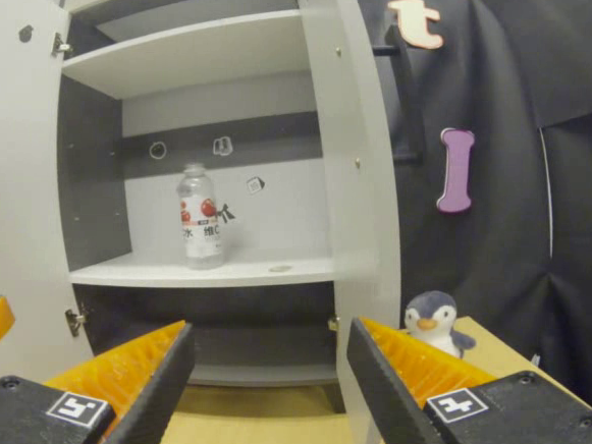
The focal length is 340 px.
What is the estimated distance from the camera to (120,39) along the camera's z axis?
59.6 cm

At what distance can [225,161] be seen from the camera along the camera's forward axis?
73.2 cm

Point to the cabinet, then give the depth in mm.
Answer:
(209, 48), 494 mm

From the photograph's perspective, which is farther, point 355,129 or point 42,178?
point 42,178

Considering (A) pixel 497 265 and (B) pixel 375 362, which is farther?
(A) pixel 497 265

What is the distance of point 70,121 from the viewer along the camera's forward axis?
502mm

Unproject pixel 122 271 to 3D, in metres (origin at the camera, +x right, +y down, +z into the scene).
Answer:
(-0.331, 0.115, 0.561)

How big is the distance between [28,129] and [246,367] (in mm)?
647

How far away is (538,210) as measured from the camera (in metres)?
0.875

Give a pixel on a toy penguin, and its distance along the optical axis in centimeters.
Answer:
(435, 322), 57.4 centimeters

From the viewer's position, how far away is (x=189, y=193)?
55.5 centimetres

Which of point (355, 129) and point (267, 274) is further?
point (267, 274)

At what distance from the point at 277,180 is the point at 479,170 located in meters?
0.644

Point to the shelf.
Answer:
(209, 269)

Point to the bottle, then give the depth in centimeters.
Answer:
[200, 217], 55.5 centimeters

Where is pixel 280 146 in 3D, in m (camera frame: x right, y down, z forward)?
(-0.033, -0.195, 0.721)

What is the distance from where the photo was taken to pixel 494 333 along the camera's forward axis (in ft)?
3.146

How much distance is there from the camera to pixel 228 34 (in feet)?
1.477

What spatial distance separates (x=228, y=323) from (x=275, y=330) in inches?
5.33

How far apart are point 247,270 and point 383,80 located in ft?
2.455

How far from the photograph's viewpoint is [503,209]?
2.963ft
